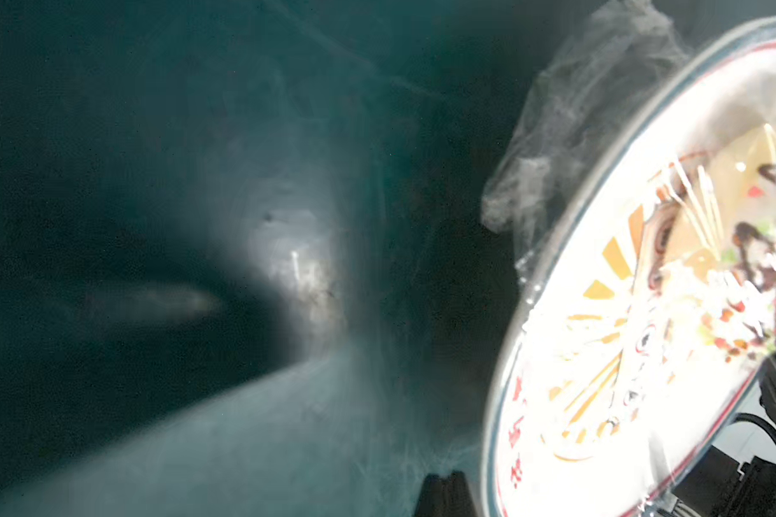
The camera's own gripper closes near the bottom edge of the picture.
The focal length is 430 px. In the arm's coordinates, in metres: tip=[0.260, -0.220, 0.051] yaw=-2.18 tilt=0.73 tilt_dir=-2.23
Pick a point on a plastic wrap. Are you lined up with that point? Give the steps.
Plastic wrap: at (699, 190)
Spot straight below the gripper: (350, 400)
Gap right in the picture ≈ 0.085 m
Gap up in the picture ≈ 0.052 m
Picture right, in the arm's axes = (cos(yaw), sin(yaw)) = (cos(-2.18), sin(-2.18)) = (-0.572, -0.820)
Picture up, in the arm's axes = (-sin(yaw), cos(yaw)) = (0.820, -0.572)
Move = gap right × picture right + gap up × picture up = 0.085 × (-0.572, -0.820) + 0.052 × (0.820, -0.572) = (-0.006, -0.099) m
New position = tip + move = (0.260, -0.220) + (-0.006, -0.099) = (0.254, -0.319) m
Length of the move = √((-0.006)² + (-0.099)²) = 0.099 m
Lined up (within 0.02 m)? 0.099 ≥ 0.02, so no
